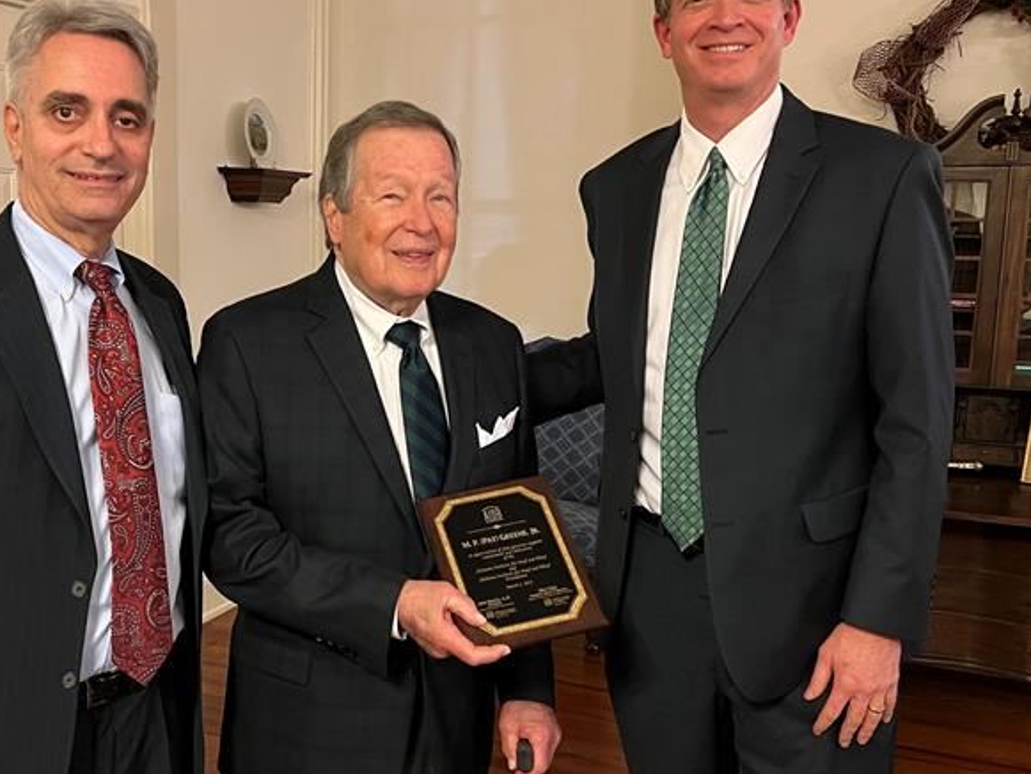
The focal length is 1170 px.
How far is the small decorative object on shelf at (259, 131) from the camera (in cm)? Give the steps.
Edge pixels: (253, 97), (261, 165)
Physical size: about 28.0 cm
Size in pixels = sqrt((261 - 253)^2 + (165 - 97)^2) = 68 px
Distance from the camera = focal length * physical size / size in pixels = 1170 * 28.0 / 68 = 481.8 cm
